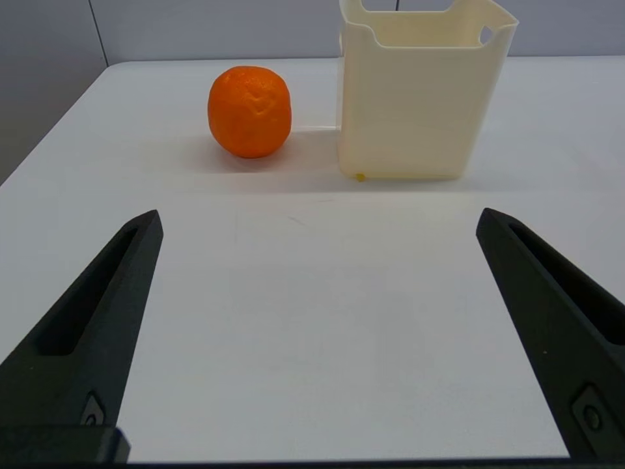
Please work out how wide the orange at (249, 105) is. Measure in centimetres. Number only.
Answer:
7.1
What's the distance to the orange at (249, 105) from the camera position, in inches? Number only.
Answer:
13.4
